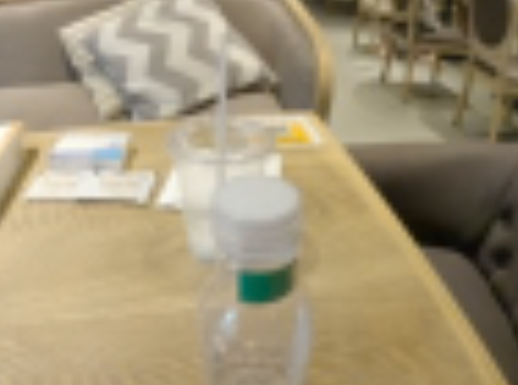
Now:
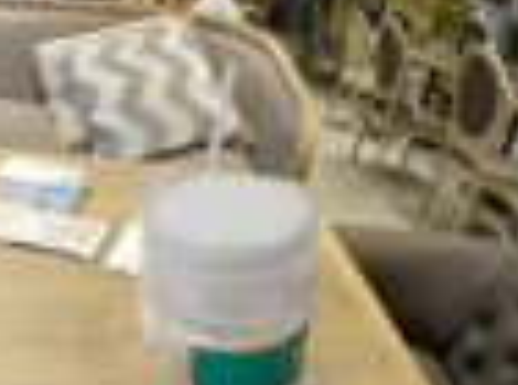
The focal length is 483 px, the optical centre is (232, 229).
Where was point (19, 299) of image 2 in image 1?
[92, 241]
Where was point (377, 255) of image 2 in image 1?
[398, 168]
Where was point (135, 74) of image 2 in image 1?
[157, 39]
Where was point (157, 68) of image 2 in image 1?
[176, 30]
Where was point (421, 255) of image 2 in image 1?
[439, 163]
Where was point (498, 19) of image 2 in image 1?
out of view
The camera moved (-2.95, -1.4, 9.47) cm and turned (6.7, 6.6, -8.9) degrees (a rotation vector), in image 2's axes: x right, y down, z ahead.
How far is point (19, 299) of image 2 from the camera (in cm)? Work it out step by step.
In image 1: (92, 241)
Lens distortion: too large to triangulate
Depth by eye ≈ 33.2 cm
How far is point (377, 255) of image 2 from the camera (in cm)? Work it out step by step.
In image 1: (398, 168)
Lens distortion: too large to triangulate
Depth by eye ≈ 74.8 cm
